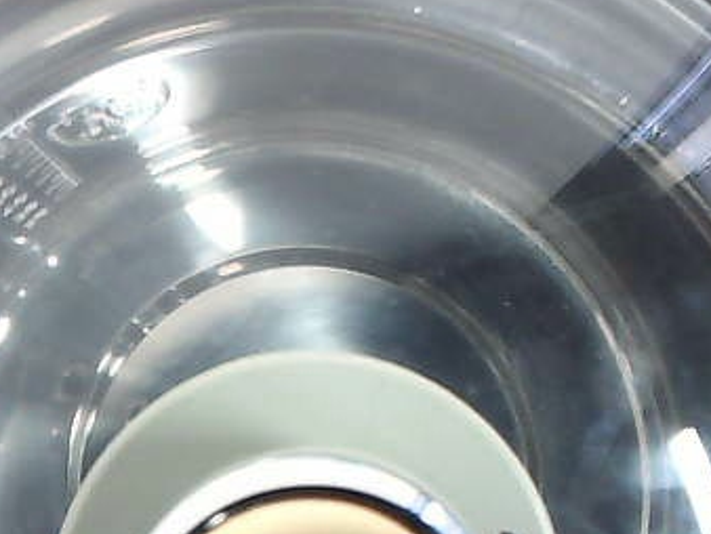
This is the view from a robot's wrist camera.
greater camera distance (the spot at pixel <247, 421>, the spot at pixel <594, 524>): The spot at pixel <594, 524>
camera depth of the spot at pixel <152, 5>: 6.6 inches
estimated 3D distance, the spot at pixel <594, 524> to the spot at pixel <120, 505>: 6.1 inches
Distance (the spot at pixel <175, 83>, the spot at pixel <247, 421>): 3.7 inches
distance camera to the spot at pixel <175, 83>: 7.1 inches
